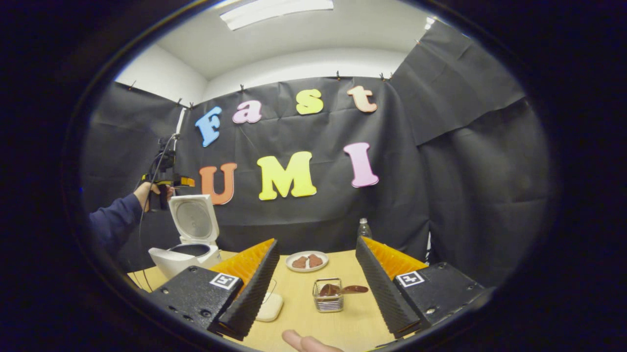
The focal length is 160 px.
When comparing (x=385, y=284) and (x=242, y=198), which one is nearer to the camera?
(x=385, y=284)

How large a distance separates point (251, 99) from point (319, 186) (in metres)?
0.979

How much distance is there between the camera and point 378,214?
898mm

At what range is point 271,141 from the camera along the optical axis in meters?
1.000

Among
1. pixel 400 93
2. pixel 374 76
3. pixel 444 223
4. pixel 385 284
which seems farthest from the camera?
pixel 374 76

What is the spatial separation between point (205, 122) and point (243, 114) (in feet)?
1.109

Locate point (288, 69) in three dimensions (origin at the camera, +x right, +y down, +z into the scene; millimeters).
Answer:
(-308, -1476, 1406)

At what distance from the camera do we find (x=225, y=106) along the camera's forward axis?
3.391ft

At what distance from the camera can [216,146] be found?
95.4 centimetres

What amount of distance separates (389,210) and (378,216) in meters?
0.082

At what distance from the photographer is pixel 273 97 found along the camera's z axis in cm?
106.9

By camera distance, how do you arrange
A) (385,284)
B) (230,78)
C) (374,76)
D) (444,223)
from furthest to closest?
(230,78) → (374,76) → (444,223) → (385,284)

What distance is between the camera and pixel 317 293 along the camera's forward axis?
0.304m

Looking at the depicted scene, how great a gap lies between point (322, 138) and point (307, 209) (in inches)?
20.52

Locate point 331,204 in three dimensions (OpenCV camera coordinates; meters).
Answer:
(0.104, 0.174, 0.913)

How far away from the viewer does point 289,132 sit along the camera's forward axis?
3.342 feet

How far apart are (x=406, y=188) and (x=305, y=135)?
78.3 centimetres

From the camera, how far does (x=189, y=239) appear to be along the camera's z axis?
19.51 inches

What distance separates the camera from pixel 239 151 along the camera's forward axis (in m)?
0.980

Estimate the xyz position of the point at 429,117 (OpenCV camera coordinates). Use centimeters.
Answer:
(74.6, -45.2, 73.1)

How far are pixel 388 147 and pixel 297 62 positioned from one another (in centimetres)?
163.1

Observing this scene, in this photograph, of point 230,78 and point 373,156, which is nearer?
point 373,156
